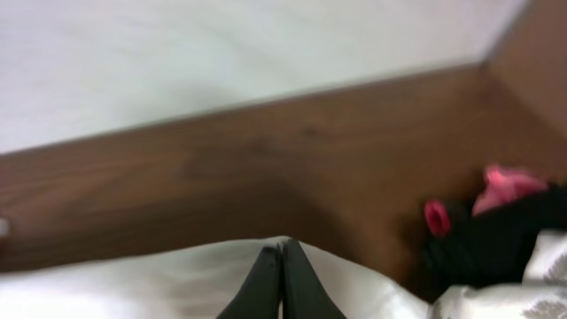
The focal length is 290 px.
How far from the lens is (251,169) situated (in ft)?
1.20

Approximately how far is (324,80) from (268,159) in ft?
0.53

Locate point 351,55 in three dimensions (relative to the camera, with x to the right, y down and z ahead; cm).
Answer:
(10.2, -14.9, 41.7)

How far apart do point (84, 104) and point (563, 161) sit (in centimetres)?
64.5

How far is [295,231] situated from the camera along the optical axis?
321 millimetres

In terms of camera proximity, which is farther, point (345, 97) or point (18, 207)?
point (345, 97)

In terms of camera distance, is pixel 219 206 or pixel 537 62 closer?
pixel 219 206

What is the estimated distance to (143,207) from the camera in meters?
0.32

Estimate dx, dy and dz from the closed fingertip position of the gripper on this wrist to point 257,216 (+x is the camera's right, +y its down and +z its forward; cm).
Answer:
(-2.6, 3.2, 23.3)

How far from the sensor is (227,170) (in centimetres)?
36.0

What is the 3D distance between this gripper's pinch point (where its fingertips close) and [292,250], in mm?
13

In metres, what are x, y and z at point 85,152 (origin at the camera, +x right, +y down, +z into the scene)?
(-0.245, -0.007, 0.359)

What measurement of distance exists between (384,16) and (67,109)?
41.1 cm

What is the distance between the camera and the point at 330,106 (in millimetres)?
443

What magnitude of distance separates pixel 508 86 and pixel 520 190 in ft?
0.90

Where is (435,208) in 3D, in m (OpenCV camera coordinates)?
(0.179, 0.059, 0.331)

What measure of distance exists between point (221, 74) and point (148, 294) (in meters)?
0.26

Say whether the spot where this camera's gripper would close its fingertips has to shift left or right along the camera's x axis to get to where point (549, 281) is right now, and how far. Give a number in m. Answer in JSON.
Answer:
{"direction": "right", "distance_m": 0.203}

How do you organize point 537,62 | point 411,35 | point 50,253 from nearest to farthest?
point 50,253 < point 411,35 < point 537,62

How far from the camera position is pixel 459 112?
0.46 metres

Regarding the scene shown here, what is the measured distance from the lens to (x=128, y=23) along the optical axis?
0.28m

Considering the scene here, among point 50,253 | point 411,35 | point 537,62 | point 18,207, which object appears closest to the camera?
point 50,253

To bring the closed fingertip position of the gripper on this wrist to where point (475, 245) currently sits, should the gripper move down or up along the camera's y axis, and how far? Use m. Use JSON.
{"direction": "down", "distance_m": 0.043}

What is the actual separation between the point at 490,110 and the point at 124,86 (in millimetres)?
544

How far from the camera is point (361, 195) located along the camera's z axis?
0.35m

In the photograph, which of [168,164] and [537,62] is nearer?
[168,164]

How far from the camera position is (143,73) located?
0.33m
